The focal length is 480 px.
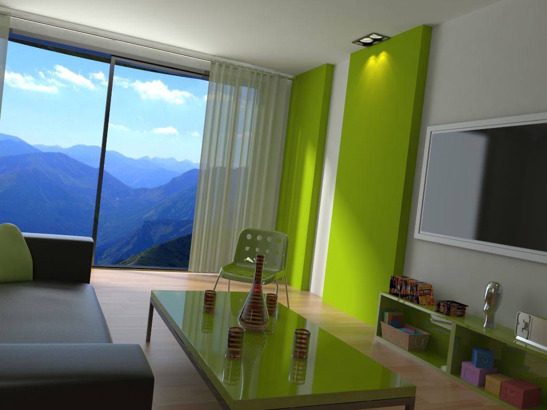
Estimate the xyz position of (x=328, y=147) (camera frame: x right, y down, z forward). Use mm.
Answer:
(626, -663, 5468)

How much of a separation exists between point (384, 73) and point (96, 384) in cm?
402

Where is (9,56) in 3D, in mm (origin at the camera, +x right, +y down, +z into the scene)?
(-5618, -3155, 10160)

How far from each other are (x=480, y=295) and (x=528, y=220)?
645mm

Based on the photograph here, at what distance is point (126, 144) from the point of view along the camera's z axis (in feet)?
37.5

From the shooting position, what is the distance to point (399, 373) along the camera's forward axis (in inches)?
123

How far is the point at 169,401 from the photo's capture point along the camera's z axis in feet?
7.71

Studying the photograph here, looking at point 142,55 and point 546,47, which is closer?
point 546,47

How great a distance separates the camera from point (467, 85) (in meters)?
3.64

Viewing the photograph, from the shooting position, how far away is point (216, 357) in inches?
80.9

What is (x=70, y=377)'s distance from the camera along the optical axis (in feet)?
3.43

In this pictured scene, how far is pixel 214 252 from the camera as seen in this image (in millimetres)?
5904

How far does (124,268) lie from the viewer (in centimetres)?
557

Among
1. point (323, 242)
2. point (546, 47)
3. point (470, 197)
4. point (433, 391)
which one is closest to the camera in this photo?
point (433, 391)

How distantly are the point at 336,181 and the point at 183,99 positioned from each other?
7.62 meters

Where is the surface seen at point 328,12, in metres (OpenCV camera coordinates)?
(0.46, -1.61, 4.00)

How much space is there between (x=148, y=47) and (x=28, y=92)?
6.41 meters

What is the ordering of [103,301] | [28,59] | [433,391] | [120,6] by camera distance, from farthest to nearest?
[28,59], [120,6], [103,301], [433,391]

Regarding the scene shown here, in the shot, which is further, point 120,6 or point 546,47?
point 120,6

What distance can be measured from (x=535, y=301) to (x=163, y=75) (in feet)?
33.9

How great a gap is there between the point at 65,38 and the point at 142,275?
272 centimetres

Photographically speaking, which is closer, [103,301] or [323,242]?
[103,301]

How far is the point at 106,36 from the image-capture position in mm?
5209
